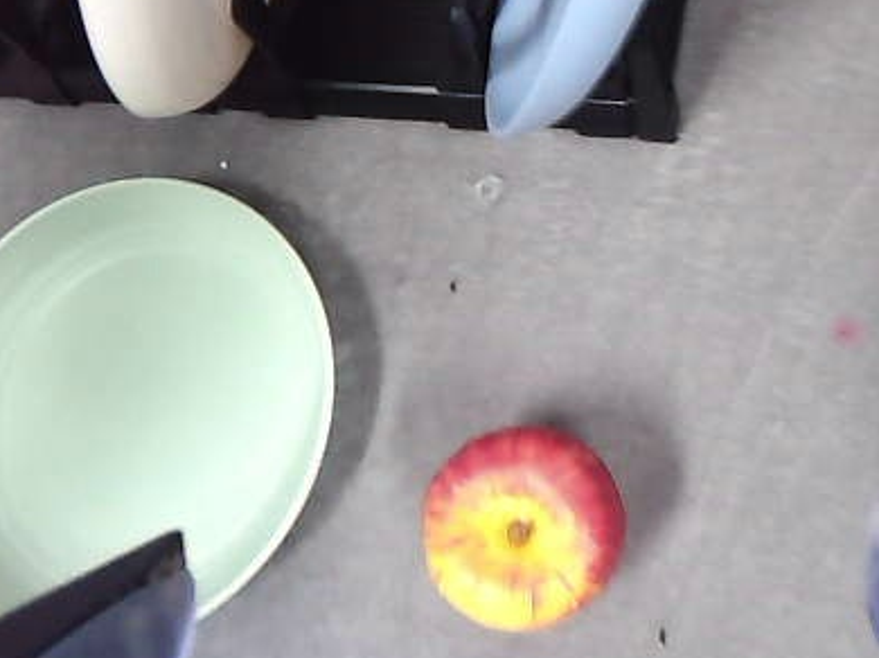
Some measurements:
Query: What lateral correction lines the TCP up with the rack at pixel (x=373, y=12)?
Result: About 2.9 in left.
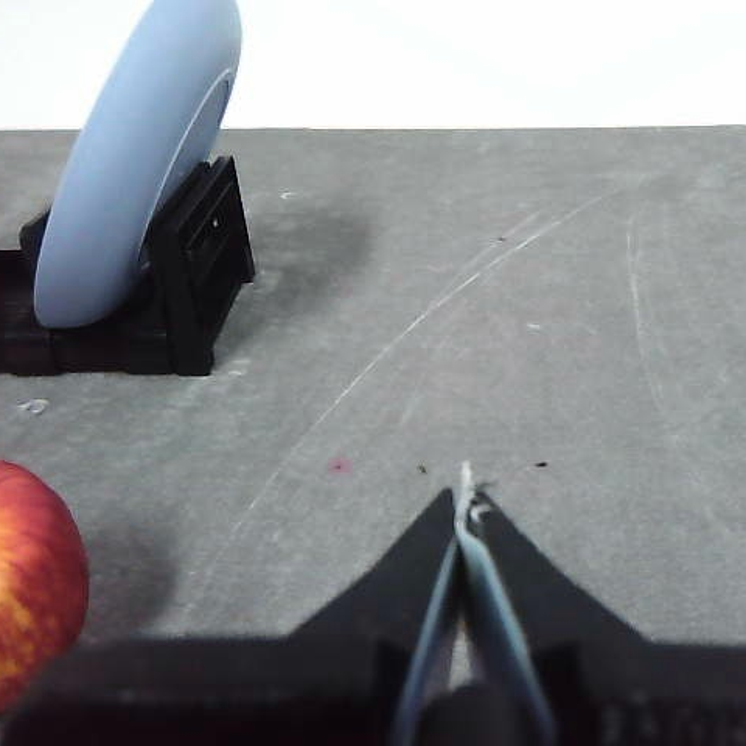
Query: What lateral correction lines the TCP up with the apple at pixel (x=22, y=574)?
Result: About 4.8 in left.
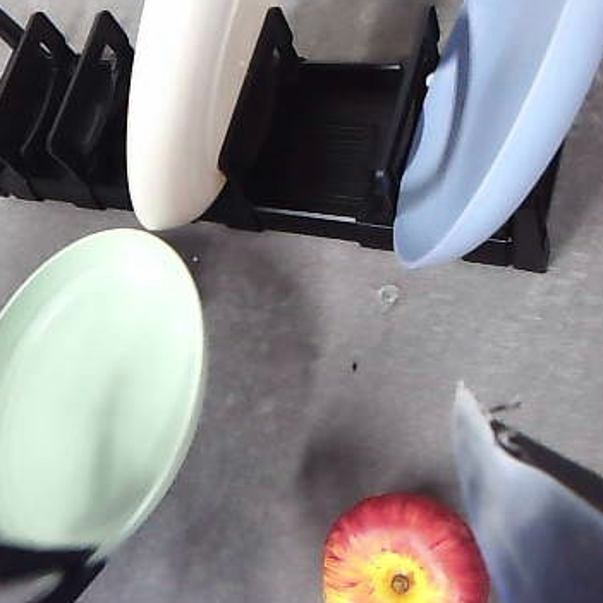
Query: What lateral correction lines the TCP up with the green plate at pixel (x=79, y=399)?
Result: About 2.8 in left.
